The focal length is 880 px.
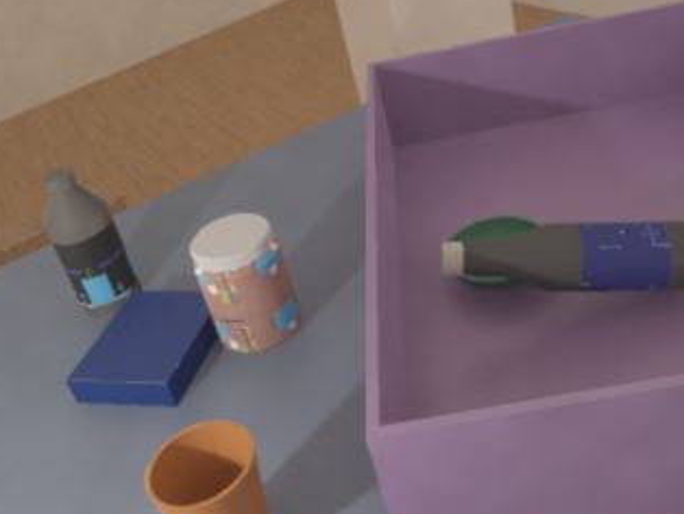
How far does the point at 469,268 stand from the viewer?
0.753 m

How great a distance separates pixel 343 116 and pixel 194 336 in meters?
0.487

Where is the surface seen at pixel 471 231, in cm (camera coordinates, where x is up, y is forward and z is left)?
(2.5, 88.1, -13.1)

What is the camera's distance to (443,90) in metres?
1.061

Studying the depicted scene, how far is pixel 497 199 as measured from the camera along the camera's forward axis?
958 millimetres

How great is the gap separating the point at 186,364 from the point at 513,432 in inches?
14.47

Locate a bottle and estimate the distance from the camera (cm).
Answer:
(593, 258), 73.1 cm

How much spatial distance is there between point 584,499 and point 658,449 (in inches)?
2.45

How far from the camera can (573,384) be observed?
2.345ft

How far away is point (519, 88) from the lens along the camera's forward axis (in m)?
1.056

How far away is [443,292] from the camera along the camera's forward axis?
2.789 ft

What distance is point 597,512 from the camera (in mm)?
600

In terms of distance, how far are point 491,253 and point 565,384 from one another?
12.3cm

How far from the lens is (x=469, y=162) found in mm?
1037

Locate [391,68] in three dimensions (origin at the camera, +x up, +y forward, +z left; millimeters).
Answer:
(227, 1046, -59)
